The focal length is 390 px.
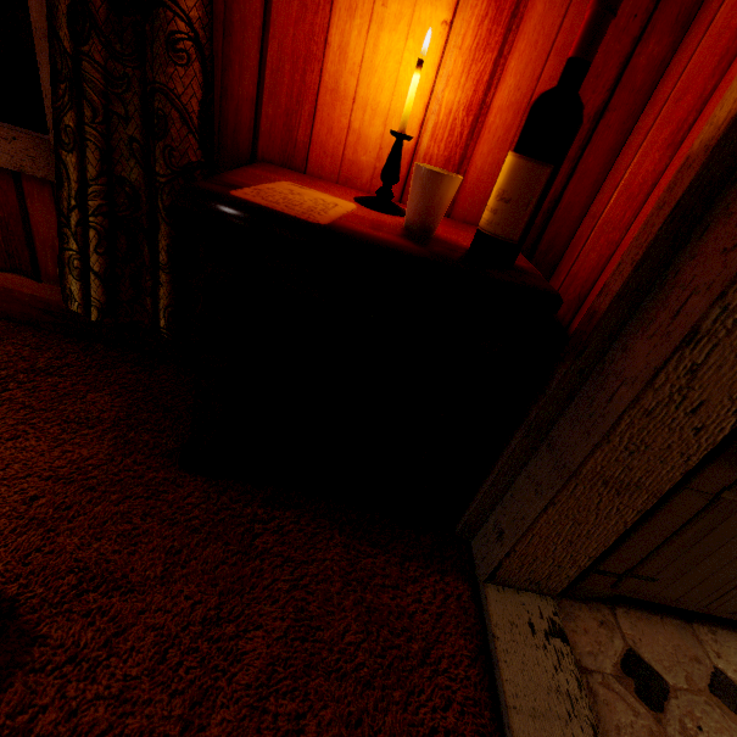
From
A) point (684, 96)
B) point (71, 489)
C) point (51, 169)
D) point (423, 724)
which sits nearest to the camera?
point (423, 724)

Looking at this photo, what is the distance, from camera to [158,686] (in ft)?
2.51

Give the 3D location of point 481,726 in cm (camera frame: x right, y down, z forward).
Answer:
(25, 79, 85)

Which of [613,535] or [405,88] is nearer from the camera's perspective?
[613,535]

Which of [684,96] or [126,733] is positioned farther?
[684,96]

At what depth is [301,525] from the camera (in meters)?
1.14

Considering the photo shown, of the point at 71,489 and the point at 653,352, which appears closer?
the point at 653,352

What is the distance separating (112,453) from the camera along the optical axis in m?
1.17

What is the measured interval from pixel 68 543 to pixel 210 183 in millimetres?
906

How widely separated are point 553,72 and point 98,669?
173cm

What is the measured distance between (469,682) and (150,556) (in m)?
0.83

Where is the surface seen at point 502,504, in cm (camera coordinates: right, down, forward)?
(38, 39, 111)

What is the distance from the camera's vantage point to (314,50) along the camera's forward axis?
1.03m

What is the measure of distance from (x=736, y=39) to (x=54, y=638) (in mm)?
1865

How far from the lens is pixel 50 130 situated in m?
1.15

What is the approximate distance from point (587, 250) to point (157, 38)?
1.23 metres

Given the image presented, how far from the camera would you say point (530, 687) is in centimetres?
92

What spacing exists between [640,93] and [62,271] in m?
1.76

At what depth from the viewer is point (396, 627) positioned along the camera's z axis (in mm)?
975

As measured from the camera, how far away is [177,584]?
924 mm

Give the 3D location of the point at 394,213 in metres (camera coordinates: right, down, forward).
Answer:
(0.07, -0.40, 1.02)

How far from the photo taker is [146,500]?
108cm

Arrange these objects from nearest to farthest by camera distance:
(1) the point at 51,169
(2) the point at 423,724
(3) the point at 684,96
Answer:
1. (2) the point at 423,724
2. (3) the point at 684,96
3. (1) the point at 51,169
